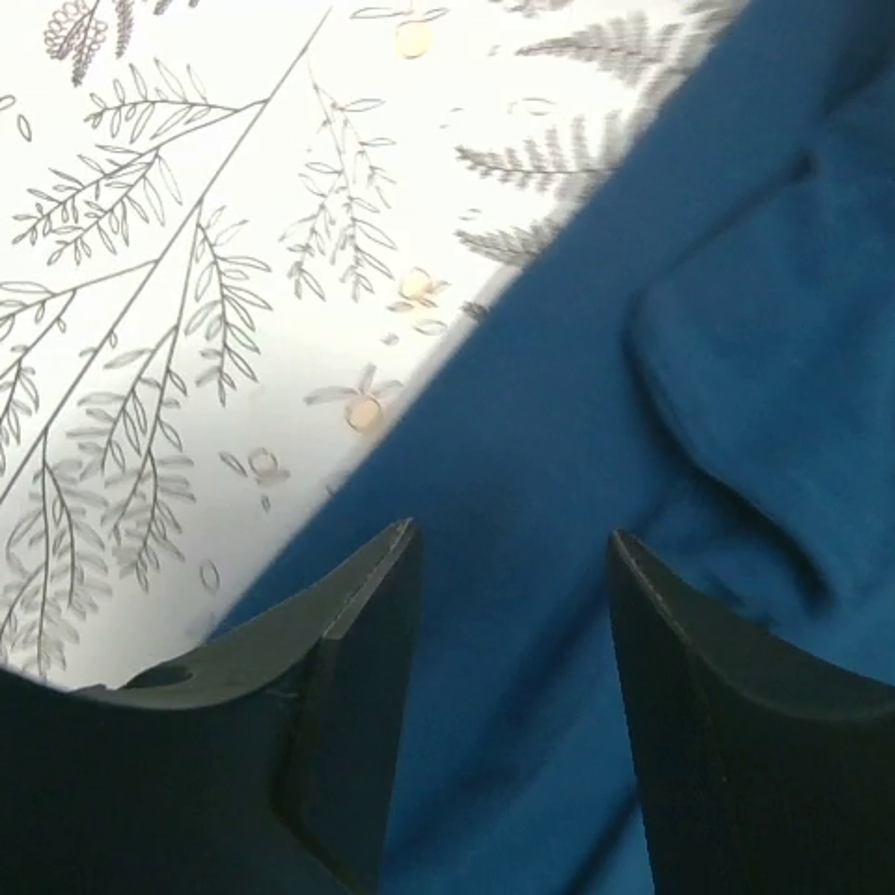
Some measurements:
### Looking at this frame, how far are the fingertips from the navy cloth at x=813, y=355? In inches, please. Roughly is fine.
The navy cloth is 4 inches away.

